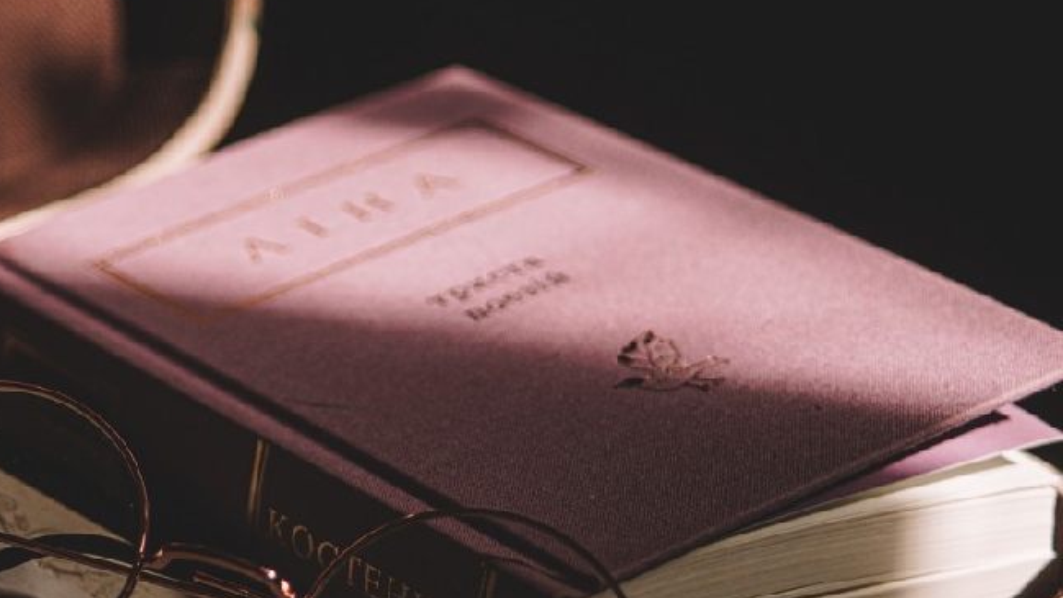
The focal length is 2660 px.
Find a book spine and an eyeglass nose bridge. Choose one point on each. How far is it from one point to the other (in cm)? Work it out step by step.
Book spine: pixel (212, 454), depth ≈ 40.6 cm
Eyeglass nose bridge: pixel (226, 566), depth ≈ 39.2 cm
Difference across the image ≈ 1.7 cm
Depth difference = 40.6 - 39.2 = 1.4 cm
Straight-line distance = √(difference across the image² + depth difference²) = √(1.7² + 1.4²) = 2.2 cm
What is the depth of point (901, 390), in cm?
39.8
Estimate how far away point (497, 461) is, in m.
0.390
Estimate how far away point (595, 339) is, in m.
0.416
